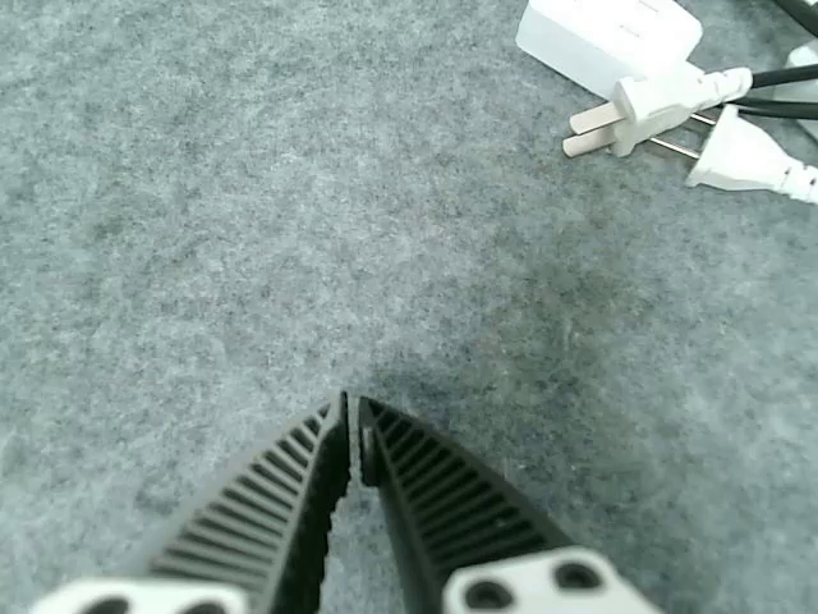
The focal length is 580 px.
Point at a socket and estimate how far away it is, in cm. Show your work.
Pixel: (610, 35)
Opposite edges: (522, 49), (693, 49)
Span in pixels = 693 - 522 = 171 px
Actual span: about 4.7 cm
Distance = focal length * actual span / span in pixels = 580 * 4.7 / 171 = 15.9 cm
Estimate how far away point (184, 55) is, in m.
0.177
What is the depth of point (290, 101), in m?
0.173
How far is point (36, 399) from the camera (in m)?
0.158
